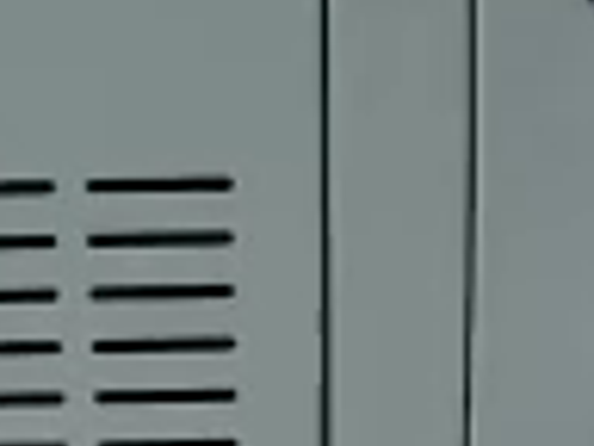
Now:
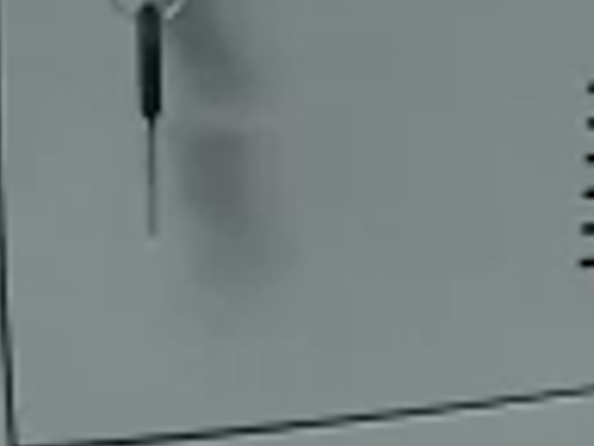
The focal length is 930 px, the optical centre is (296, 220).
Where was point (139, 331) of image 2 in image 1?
out of view
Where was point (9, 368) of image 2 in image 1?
out of view
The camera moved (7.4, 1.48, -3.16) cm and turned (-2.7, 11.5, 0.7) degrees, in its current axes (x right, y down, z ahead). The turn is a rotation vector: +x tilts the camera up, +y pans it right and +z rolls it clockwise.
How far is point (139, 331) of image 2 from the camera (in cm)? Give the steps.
Match in image 1: out of view, so can't triangulate
Estimated depth ≈ 24.9 cm
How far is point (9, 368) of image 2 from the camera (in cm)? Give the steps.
Match in image 1: out of view, so can't triangulate
Estimated depth ≈ 24.0 cm
